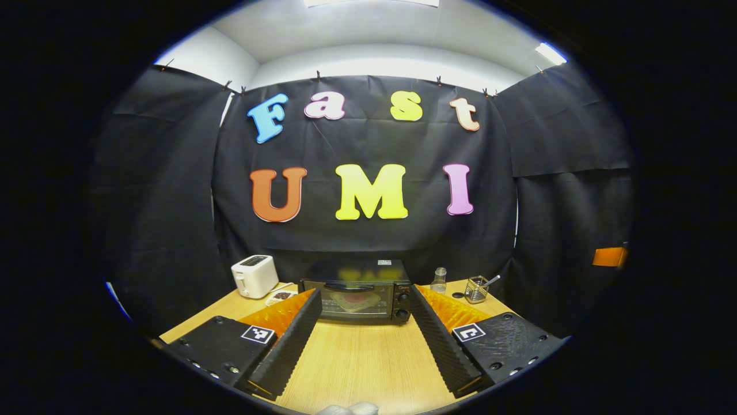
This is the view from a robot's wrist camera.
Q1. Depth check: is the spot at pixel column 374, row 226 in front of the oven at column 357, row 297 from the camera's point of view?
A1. No

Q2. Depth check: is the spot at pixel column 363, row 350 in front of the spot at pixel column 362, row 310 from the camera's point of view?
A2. Yes

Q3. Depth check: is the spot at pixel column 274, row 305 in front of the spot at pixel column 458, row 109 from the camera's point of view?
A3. Yes

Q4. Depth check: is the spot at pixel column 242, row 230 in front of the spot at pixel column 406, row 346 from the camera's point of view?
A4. No

